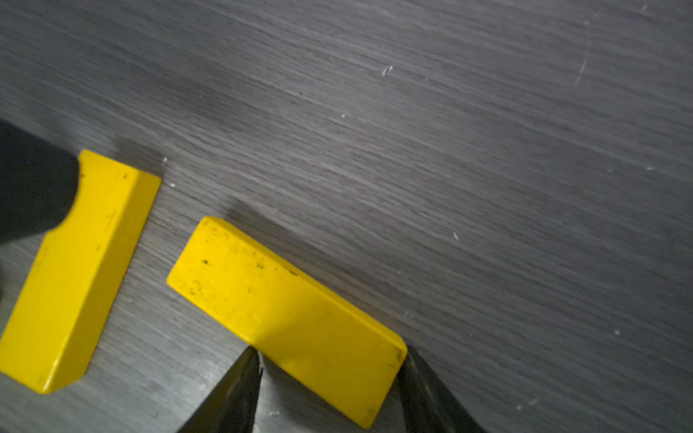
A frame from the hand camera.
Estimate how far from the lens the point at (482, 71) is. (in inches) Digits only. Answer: 4.5
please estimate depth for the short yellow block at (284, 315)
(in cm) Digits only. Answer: 8.8
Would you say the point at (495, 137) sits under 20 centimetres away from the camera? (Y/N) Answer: Y
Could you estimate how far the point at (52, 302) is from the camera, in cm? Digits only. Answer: 9.1
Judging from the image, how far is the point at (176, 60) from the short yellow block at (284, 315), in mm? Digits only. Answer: 131
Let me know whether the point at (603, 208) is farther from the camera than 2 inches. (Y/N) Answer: Y
